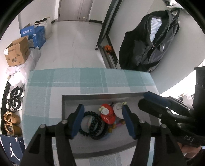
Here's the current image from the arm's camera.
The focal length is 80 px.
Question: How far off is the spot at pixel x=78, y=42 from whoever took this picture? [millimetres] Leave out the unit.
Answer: 954

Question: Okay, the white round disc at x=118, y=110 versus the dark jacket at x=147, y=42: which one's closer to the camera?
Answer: white round disc

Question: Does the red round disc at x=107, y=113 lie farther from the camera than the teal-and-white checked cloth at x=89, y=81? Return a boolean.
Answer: False

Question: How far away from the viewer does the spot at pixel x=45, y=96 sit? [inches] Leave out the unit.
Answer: 5.8

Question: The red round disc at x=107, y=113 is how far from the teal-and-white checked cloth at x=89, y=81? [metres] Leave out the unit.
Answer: 0.103

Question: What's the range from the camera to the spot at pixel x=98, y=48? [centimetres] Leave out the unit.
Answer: 97.5

